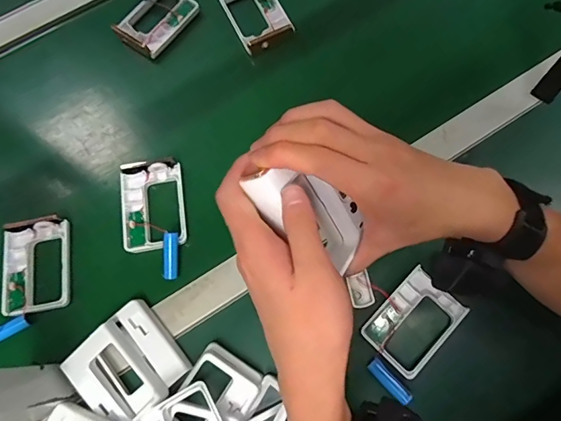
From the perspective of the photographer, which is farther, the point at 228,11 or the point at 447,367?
the point at 228,11

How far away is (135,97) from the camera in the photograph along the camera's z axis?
546mm

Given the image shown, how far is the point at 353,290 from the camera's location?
0.446 meters

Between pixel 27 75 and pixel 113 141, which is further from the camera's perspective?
pixel 27 75

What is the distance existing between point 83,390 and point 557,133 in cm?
59.8

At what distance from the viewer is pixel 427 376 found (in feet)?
1.490

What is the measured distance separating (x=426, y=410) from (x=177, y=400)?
25.8 centimetres

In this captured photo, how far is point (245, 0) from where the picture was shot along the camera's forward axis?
0.573m

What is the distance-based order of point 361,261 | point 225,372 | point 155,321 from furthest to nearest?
point 155,321 → point 225,372 → point 361,261

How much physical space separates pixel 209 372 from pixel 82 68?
42.7 cm

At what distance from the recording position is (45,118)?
566mm

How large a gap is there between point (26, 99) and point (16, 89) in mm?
21

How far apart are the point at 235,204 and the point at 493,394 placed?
362 mm

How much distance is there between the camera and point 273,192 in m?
0.257

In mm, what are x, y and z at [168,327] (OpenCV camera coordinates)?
(-114, 120, 454)

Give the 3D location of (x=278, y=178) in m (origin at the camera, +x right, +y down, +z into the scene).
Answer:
(-0.001, -0.019, 0.255)

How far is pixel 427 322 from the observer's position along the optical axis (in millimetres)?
432

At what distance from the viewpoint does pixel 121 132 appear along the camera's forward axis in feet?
1.749

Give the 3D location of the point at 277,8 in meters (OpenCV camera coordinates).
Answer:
(-0.003, -0.264, 0.556)

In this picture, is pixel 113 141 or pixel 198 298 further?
pixel 113 141

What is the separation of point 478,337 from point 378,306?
0.116 metres

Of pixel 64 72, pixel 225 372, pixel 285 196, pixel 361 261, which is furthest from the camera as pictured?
pixel 64 72

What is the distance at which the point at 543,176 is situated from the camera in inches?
18.67
